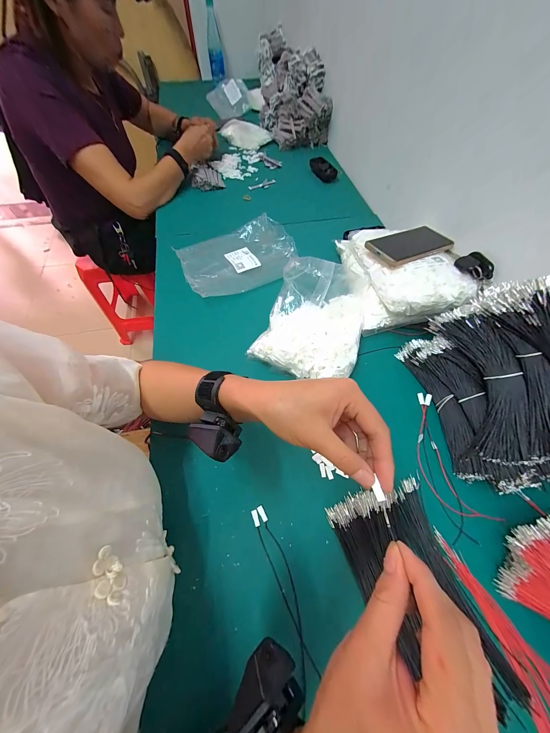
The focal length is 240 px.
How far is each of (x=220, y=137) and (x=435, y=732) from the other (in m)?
1.217

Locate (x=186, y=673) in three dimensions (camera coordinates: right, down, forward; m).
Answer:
(-0.092, 0.317, 0.245)

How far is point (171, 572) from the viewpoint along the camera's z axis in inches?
9.92

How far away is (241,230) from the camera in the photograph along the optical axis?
57.1cm

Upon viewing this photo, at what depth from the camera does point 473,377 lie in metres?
0.358

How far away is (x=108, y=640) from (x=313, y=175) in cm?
107.3

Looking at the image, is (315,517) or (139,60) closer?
(315,517)

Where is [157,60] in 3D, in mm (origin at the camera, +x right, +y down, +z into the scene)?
(-505, -1316, 1020)

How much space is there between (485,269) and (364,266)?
0.193 metres

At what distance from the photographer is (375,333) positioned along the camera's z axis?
1.494ft

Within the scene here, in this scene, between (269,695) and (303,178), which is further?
(303,178)

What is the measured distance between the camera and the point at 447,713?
4.08 inches

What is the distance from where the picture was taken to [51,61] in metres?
0.465

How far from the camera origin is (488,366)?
1.111 ft

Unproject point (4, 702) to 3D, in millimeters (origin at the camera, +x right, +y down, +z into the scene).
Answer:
(-147, 183, 129)

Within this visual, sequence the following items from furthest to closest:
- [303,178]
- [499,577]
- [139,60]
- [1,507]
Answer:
[139,60]
[303,178]
[499,577]
[1,507]

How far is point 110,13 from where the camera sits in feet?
1.334

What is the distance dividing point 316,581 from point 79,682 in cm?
23.2

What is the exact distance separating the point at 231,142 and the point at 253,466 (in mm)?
1037

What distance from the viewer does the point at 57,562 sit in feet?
0.579

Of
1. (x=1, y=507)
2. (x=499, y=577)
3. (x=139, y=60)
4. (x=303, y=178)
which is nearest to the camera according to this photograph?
(x=1, y=507)

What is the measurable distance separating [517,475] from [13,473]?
53.6 centimetres
